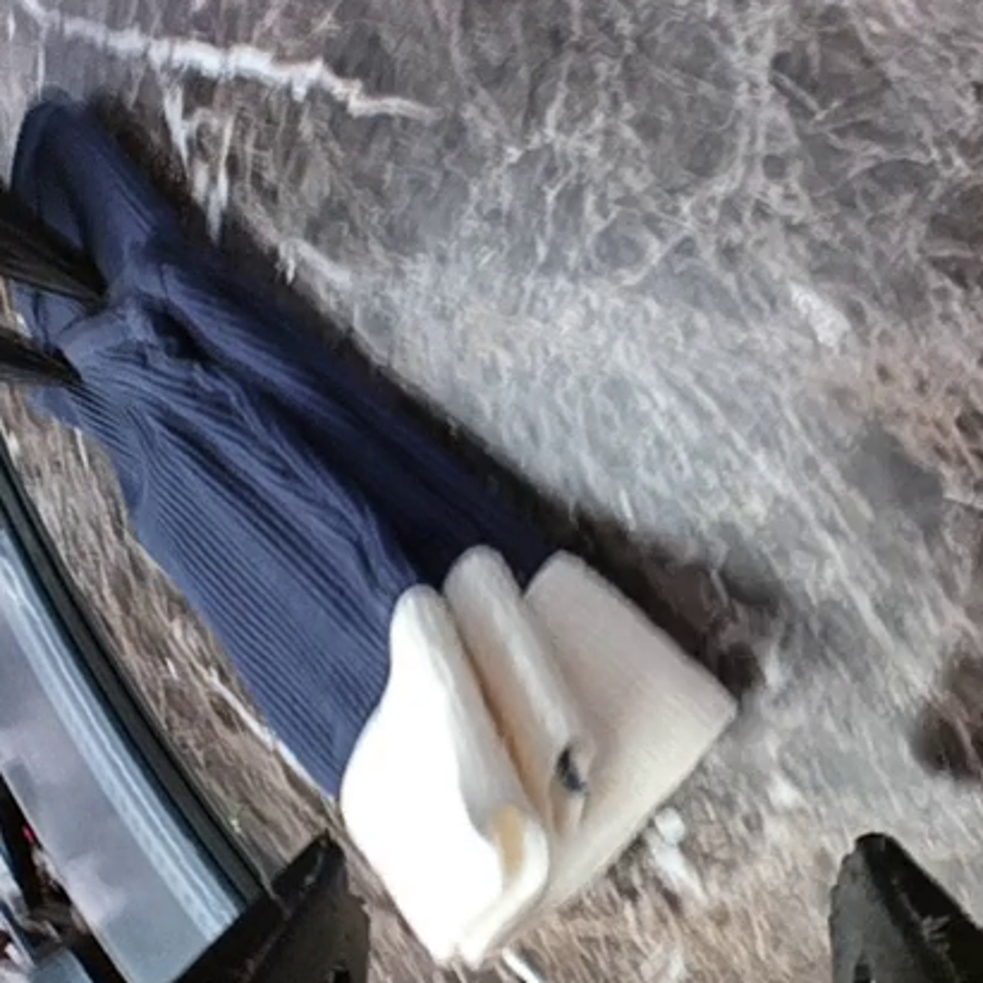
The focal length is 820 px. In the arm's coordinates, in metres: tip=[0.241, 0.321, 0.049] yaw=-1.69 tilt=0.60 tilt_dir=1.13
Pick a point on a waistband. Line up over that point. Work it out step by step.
Waistband: at (546, 742)
Spot straight below the gripper: (724, 778)
Error right in the picture ≈ -0.016 m
Error up in the picture ≈ 0.015 m
Picture right, in the arm's axes = (cos(yaw), sin(yaw)) = (cos(-1.69), sin(-1.69)) = (-0.119, -0.993)
Picture up, in the arm's axes = (-sin(yaw), cos(yaw)) = (0.993, -0.119)
Move = error right · picture right + error up · picture up = -0.016 · (-0.119, -0.993) + 0.015 · (0.993, -0.119) = (0.017, 0.014) m
New position = tip + move = (0.241, 0.321) + (0.017, 0.014) = (0.258, 0.335) m
Distance to move = √(0.017² + 0.014²) = 0.022 m
Lined up to begin with (within 0.02 m)? 0.022 ≥ 0.02, so no
